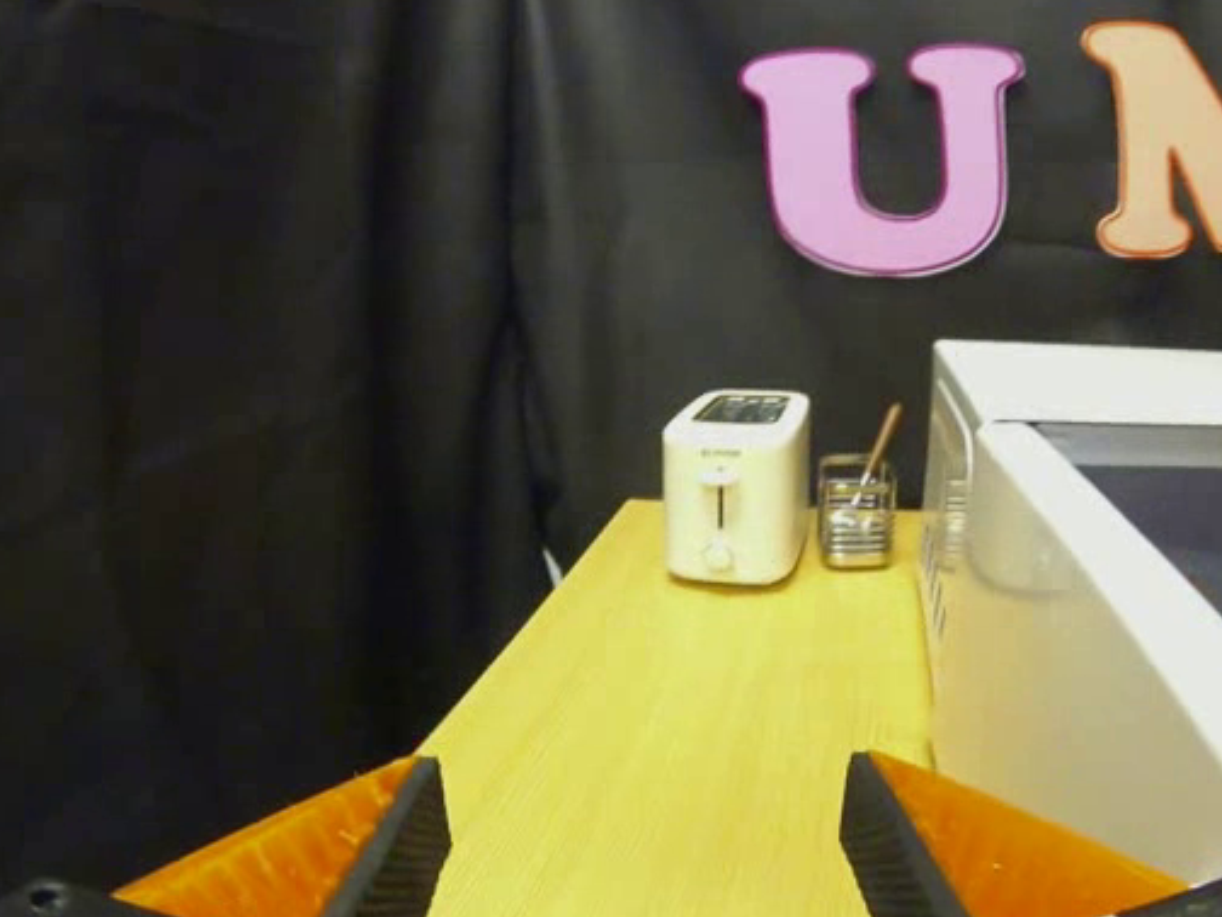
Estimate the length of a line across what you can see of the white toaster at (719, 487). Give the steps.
Physical size ~ 12.4 cm
Endpoints: (663, 486), (806, 490)
Size in pixels = sqrt((806 - 663)**2 + (490 - 486)**2) = 143 px
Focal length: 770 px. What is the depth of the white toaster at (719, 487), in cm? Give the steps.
Distance = focal length * physical size / size in pixels = 770 * 12.4 / 143 = 66.8 cm
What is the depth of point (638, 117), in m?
0.819
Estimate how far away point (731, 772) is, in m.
0.424
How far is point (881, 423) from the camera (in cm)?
83.9
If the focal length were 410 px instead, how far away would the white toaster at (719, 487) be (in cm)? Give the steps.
Distance = focal length * physical size / size in pixels = 410 * 12.4 / 143 = 35.6 cm
